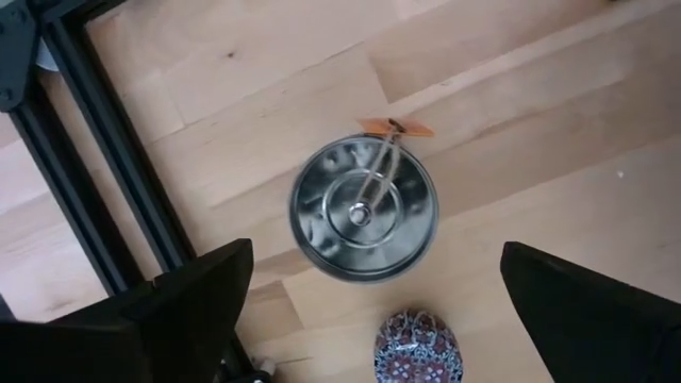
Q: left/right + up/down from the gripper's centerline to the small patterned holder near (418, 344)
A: Approximately 0.042 metres right and 0.123 metres down.
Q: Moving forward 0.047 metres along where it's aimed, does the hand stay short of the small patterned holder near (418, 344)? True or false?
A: true
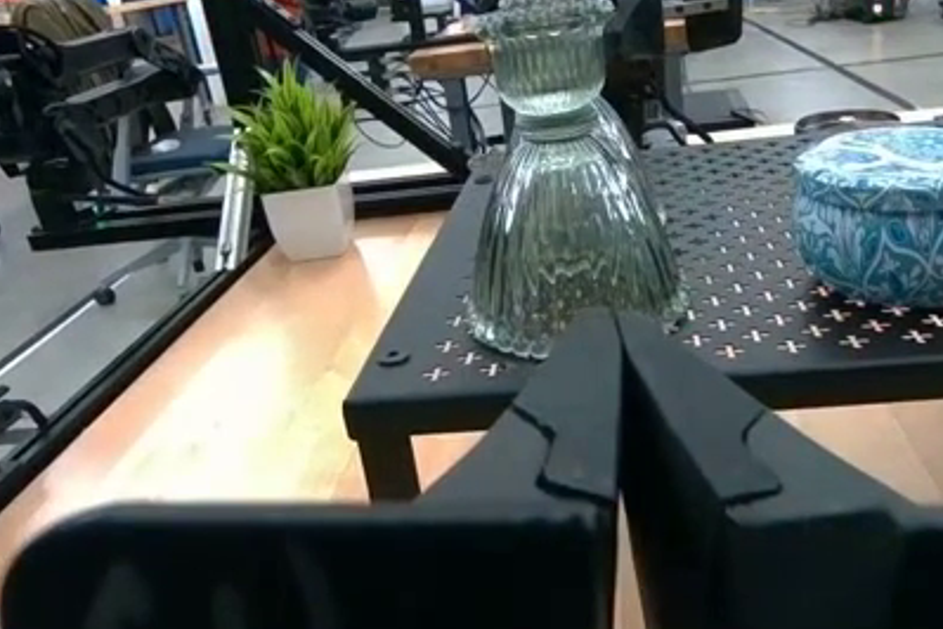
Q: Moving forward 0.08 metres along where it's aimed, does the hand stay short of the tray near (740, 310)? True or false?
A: true
